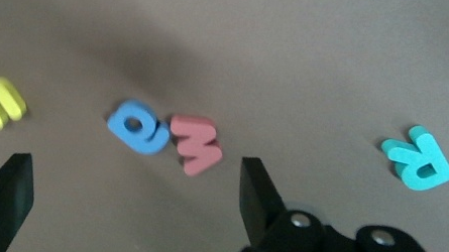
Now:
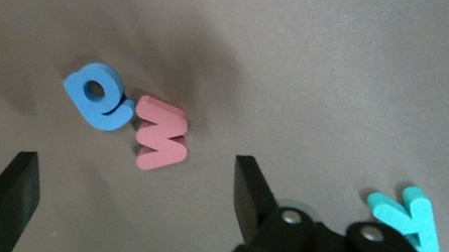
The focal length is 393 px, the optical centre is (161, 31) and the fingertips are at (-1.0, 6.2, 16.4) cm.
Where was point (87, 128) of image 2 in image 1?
[135, 155]
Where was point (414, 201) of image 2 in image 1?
[419, 137]
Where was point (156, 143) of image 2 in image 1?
[195, 151]
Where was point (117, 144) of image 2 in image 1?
[164, 161]
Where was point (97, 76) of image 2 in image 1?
[132, 111]
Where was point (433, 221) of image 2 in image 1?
[440, 151]
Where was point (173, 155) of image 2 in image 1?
[211, 157]
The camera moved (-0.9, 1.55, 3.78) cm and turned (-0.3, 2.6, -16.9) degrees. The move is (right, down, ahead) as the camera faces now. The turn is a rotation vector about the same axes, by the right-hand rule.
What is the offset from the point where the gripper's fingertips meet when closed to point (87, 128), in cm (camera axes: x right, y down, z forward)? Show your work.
In image 1: (135, 155)
Lens distortion: small
With the camera's turn undone = (135, 155) rotated by (0.3, -2.6, 16.9) degrees = (82, 138)
Shift in y = 138 - 128 = 10 px
Pixels from centre = 138 - 31 = 107 px
Depth = (focal length * move down - pixels from centre * move ahead) / shift = (393 * 1.55 - 107 * 3.78) / 10 = (609.15 - 404.46) / 10 = 204.69 / 10 = 20.5 cm
Right of the camera = (x - centre x) * depth / focal length = (87 - 161) * 20.5 / 393 = -3.9 cm
Down from the camera = (y - centre y) * depth / focal length = (128 - 31) * 20.5 / 393 = 5.1 cm
From the fingertips = (right, down, depth) - fingertips = (-3.9, 5.1, 20.5) - (-1.0, 6.2, 16.4) = (-2.9, -1.1, 4.1) cm
Would closing now pinch that exact spot? no
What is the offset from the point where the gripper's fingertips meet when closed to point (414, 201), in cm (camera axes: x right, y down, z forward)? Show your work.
In image 1: (419, 137)
Lens distortion: small
With the camera's turn undone = (419, 137) rotated by (0.3, -2.6, 16.9) degrees = (354, 198)
Shift in x = 354 - 414 = -60 px
Pixels from centre = 354 - 161 = 193 px
Depth = (focal length * move right - pixels from centre * move ahead) / shift = (393 * (-0.9) - 193 * 3.78) / (-60) = (-353.7 - 729.54) / (-60) = -1083.24 / (-60) = 18.1 cm
Right of the camera ≈ 11.8 cm
Down from the camera ≈ 7.9 cm
From the fingertips = (right, down, depth) - fingertips = (11.8, 7.9, 18.1) - (-1.0, 6.2, 16.4) = (12.8, 1.7, 1.7) cm
Would closing now pinch that exact spot? no
